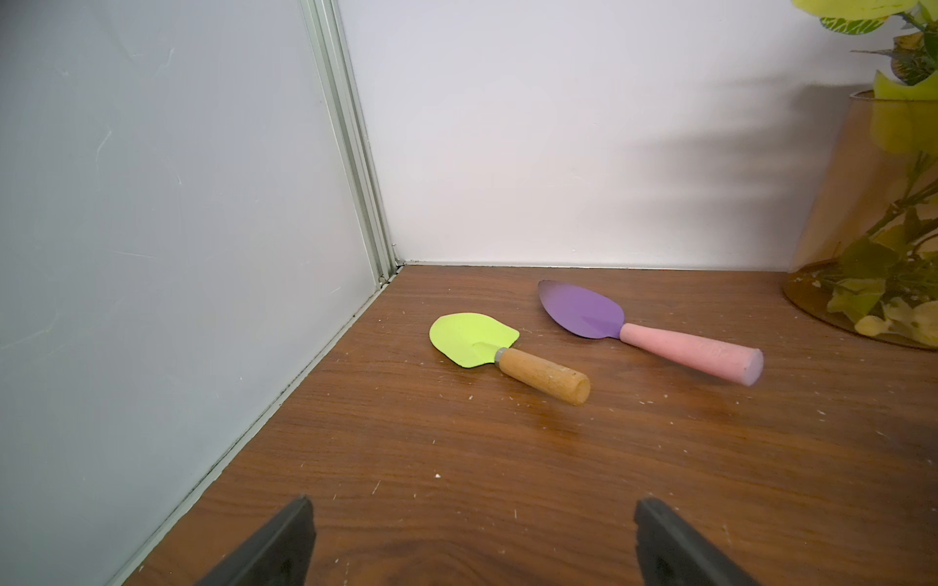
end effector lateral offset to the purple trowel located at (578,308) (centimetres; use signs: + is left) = -11.8
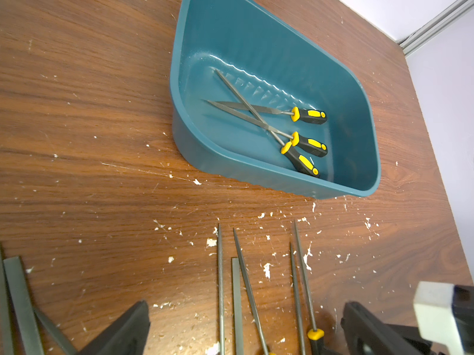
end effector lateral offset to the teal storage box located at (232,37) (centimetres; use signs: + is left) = 1.2
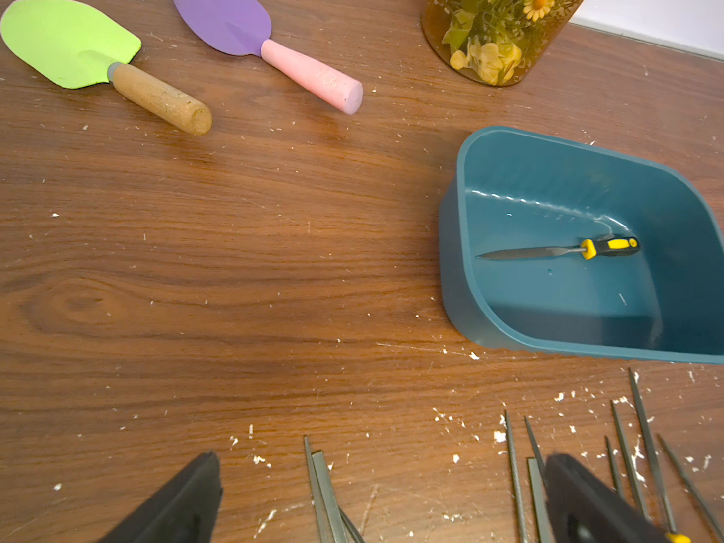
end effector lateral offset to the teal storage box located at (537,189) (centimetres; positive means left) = -15.0
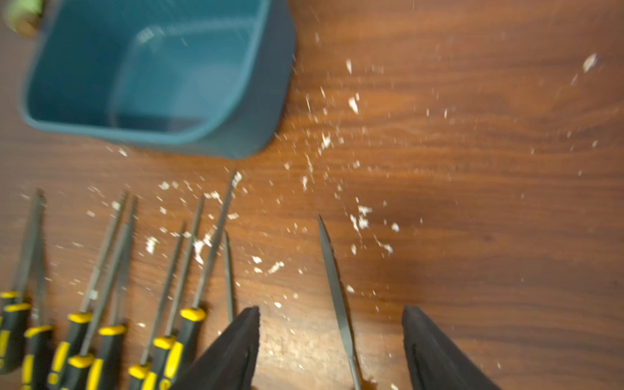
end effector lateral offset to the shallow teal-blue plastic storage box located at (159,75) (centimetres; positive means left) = 19.9
